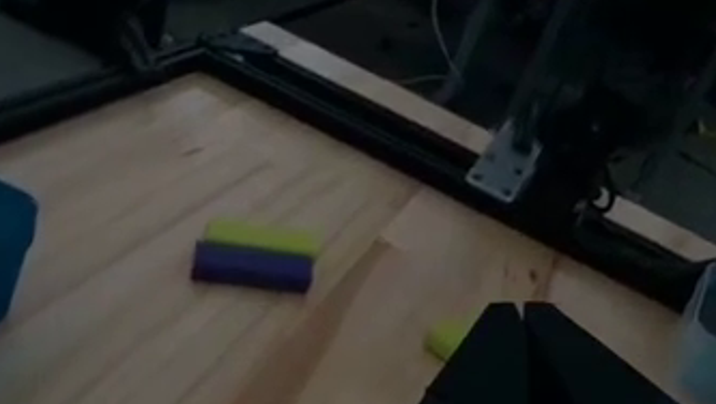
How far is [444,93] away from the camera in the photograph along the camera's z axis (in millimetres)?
3047

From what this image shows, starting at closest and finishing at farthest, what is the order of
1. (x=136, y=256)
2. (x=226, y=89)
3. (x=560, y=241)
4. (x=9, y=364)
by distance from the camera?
(x=9, y=364), (x=136, y=256), (x=560, y=241), (x=226, y=89)

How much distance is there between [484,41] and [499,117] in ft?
1.182

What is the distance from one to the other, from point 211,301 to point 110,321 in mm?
60

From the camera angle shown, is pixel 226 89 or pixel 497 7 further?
pixel 497 7

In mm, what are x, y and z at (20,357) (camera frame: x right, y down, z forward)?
(-169, 79, 378)

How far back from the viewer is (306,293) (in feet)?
1.576

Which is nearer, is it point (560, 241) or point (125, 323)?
point (125, 323)

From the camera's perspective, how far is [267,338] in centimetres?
43.6

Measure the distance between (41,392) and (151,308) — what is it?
81mm

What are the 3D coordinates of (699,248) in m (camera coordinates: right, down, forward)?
(0.365, 0.049, 0.699)

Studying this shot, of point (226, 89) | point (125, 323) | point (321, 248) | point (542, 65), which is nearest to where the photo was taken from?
point (125, 323)

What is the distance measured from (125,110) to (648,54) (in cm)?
43.1

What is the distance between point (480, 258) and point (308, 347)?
0.195m

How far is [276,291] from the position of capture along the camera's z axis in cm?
47.4

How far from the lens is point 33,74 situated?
2313mm

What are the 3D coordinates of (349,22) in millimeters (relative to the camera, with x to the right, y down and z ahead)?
(-30, -896, 3534)

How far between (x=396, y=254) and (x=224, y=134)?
0.190 metres

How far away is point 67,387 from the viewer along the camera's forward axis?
0.371 meters

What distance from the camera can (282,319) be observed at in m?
0.454

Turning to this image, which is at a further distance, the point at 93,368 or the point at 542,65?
the point at 542,65

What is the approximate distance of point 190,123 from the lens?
619 millimetres

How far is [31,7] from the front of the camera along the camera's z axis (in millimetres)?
2525
